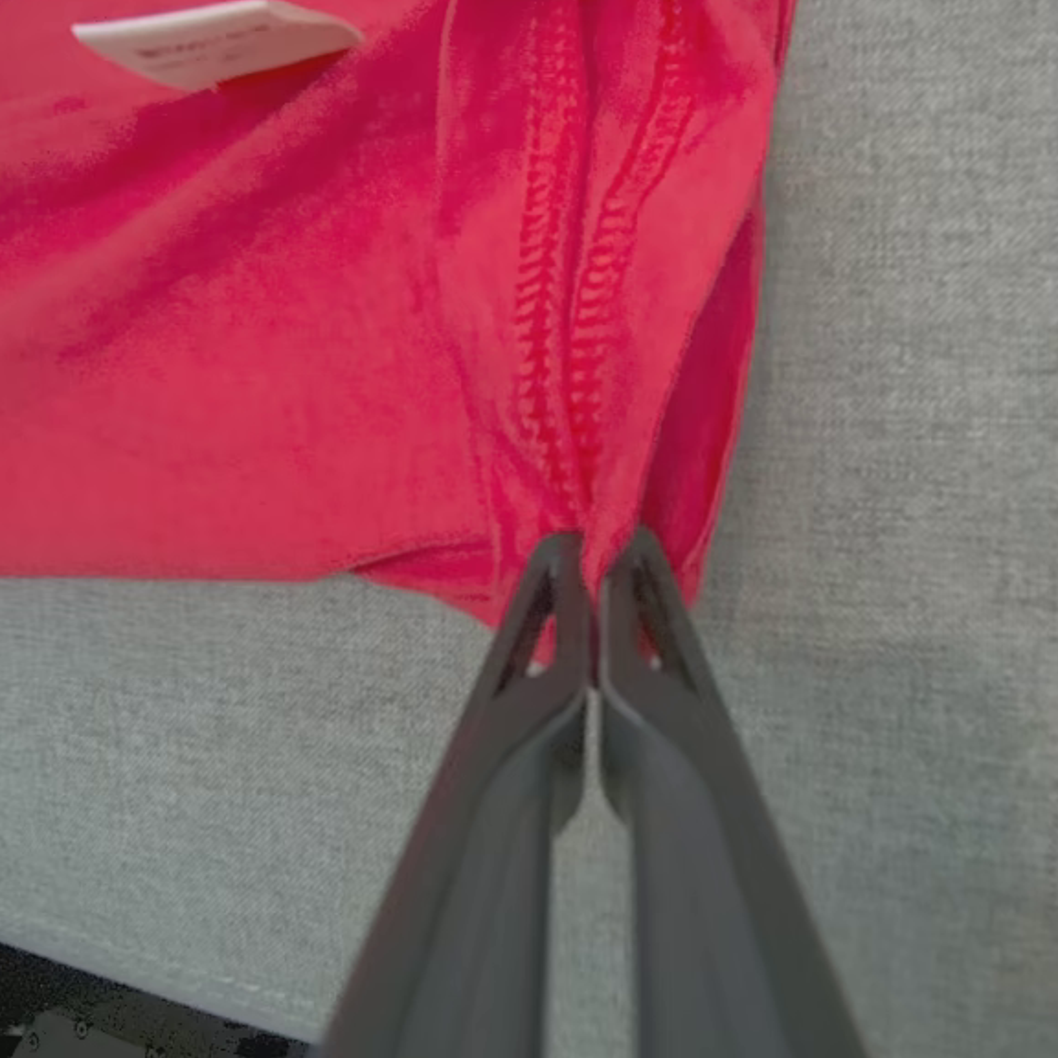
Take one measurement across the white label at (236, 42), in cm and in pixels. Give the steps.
Real size ≈ 4.3 cm
Opposite edges: (110, 61), (352, 25)
Apparent size = sqrt((352 - 110)^2 + (61 - 25)^2) = 245 px
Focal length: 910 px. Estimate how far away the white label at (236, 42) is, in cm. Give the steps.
Depth = focal length * real size / apparent size = 910 * 4.3 / 245 = 16.0 cm
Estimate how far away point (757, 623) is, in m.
0.124
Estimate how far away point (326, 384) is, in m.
0.154
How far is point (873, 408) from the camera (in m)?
0.122
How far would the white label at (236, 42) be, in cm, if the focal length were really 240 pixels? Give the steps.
Depth = focal length * real size / apparent size = 240 * 4.3 / 245 = 4.2 cm
